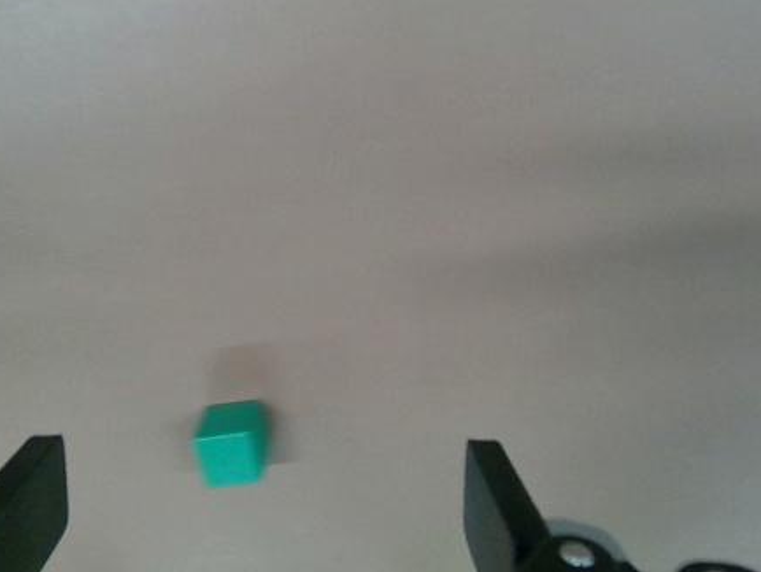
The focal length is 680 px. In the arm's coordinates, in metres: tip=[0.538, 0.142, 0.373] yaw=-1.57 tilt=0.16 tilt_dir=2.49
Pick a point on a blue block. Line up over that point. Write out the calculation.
Blue block: at (230, 443)
Where the gripper would land: (347, 169)
Offset right in the image ≈ -0.090 m
Offset up in the image ≈ -0.214 m
Image right, in the arm's axes = (cos(yaw), sin(yaw)) = (cos(-1.57), sin(-1.57)) = (0.001, -1.000)
Image up, in the arm's axes = (-sin(yaw), cos(yaw)) = (1.000, 0.001)
Move = offset right * image right + offset up * image up = -0.090 * (0.001, -1.000) + (-0.214) * (1.000, 0.001) = (-0.214, 0.090) m
Goal = tip + move = (0.538, 0.142) + (-0.214, 0.090) = (0.324, 0.232) m
Distance to move = sqrt((-0.214)^2 + 0.090^2) = 0.232 m
Lined up before the move (within 0.02 m)? 0.232 >= 0.02, so no
